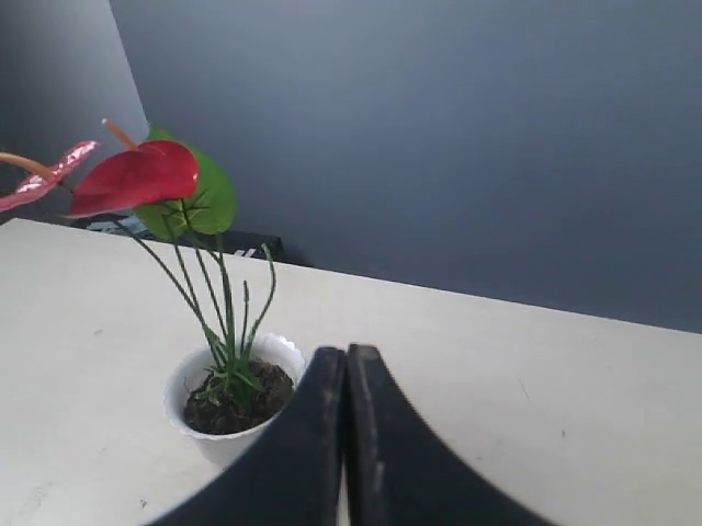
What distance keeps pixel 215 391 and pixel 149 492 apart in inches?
4.41

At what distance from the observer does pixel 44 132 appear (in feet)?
4.951

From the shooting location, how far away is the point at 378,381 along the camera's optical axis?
3.85 inches

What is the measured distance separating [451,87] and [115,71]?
849mm

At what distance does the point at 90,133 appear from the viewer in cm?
142.6

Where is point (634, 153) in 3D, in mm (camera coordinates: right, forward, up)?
(385, 739, 123)

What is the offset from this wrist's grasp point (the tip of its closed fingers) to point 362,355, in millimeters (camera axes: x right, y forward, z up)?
(3, -10, 9)

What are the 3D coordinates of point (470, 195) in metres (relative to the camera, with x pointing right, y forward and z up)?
(0.199, 0.896, 0.081)

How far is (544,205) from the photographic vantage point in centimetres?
84.2

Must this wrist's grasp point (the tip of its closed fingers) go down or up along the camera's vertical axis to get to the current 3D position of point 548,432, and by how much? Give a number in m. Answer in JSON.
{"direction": "down", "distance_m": 0.147}

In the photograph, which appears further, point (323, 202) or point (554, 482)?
point (323, 202)

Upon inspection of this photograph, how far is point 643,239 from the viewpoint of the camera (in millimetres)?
797

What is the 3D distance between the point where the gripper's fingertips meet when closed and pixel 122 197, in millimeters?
302

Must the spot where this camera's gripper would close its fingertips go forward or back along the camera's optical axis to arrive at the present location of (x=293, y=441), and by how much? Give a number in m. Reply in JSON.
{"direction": "back", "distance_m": 0.041}

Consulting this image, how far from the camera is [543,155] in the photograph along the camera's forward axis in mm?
802

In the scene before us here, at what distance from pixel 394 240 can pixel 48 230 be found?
631 mm

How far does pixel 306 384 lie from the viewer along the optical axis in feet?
0.317

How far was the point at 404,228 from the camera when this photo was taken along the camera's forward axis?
3.325ft

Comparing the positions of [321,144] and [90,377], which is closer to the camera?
[90,377]

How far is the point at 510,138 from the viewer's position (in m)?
0.811

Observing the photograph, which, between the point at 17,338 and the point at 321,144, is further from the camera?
the point at 321,144

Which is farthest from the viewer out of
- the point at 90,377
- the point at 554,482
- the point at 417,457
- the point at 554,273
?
the point at 554,273

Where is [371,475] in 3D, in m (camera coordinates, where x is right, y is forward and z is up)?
(0.003, 0.071, -0.030)

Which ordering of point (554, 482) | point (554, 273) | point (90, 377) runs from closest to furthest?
point (554, 482) < point (90, 377) < point (554, 273)

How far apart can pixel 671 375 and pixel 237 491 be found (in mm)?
615

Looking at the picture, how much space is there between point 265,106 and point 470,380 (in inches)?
26.94

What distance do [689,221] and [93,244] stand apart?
918mm
